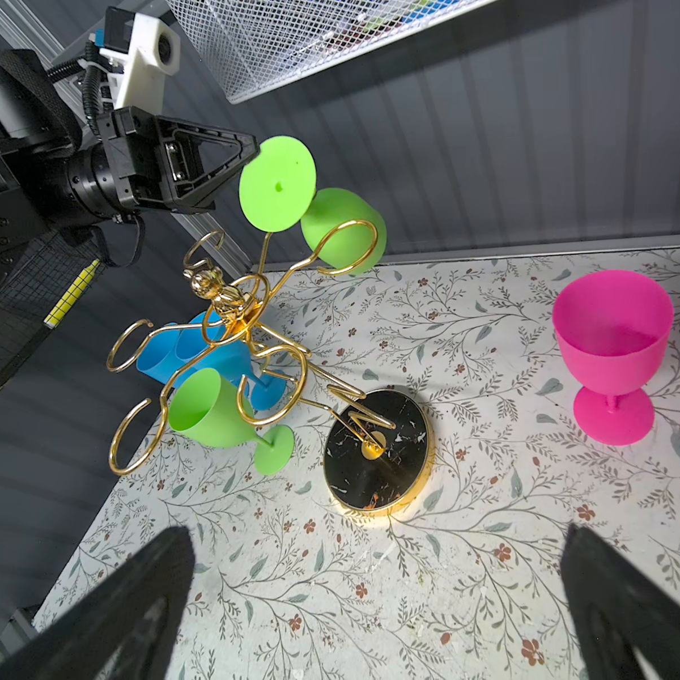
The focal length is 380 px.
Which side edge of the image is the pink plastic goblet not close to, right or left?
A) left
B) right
A
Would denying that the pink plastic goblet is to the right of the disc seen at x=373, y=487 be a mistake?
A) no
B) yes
B
